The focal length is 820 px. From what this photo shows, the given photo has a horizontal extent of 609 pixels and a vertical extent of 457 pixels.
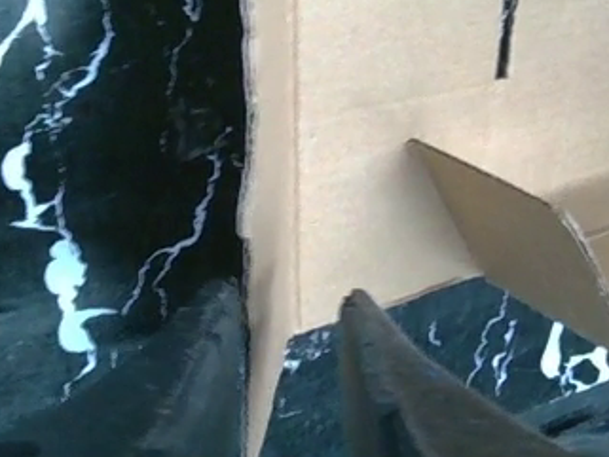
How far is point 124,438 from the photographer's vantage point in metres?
0.08

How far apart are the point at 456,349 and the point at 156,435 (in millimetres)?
187

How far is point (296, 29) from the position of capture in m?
0.18

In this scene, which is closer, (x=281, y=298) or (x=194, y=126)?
(x=194, y=126)

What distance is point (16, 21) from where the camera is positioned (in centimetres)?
15.2

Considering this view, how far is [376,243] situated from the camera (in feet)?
0.72

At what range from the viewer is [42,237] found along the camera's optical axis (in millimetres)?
173

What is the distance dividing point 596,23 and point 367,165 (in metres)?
0.08

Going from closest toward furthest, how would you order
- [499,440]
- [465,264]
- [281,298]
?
[499,440] → [281,298] → [465,264]

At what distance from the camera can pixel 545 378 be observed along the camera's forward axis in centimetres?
28.5

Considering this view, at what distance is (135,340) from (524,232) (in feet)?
0.31

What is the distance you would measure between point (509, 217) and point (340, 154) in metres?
0.04

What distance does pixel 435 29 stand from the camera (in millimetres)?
201

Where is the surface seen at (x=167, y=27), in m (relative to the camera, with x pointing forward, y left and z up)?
(0.168, 0.028, 0.041)

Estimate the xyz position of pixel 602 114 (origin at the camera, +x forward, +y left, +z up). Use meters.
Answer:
(0.245, -0.089, 0.034)

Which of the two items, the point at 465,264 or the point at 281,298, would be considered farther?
the point at 465,264

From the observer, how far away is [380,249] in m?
0.22

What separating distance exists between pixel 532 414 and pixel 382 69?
0.16 meters

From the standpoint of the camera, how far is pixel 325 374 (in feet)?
0.76

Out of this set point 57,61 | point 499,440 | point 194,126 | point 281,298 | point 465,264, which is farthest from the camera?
point 465,264

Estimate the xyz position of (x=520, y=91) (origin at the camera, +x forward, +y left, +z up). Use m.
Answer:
(0.224, -0.059, 0.037)

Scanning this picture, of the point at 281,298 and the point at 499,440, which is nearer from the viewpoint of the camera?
the point at 499,440
